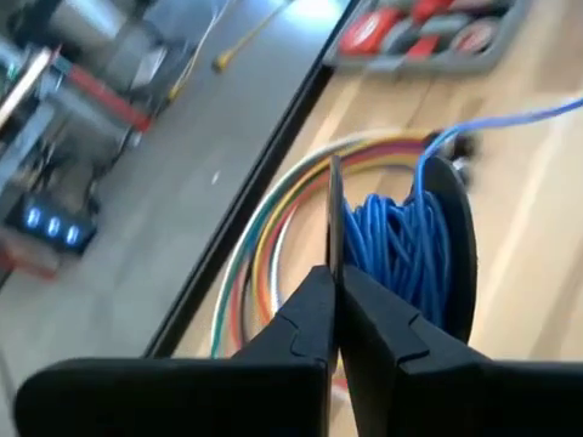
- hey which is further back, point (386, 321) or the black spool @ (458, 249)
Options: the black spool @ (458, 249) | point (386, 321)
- the black spool @ (458, 249)
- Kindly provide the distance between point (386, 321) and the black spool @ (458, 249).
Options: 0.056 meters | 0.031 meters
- 0.056 meters
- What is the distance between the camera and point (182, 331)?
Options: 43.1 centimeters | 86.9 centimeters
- 43.1 centimeters
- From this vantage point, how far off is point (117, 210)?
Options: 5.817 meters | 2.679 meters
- 2.679 meters
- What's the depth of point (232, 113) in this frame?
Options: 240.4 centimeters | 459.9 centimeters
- 240.4 centimeters
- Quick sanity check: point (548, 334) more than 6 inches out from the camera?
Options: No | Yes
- Yes
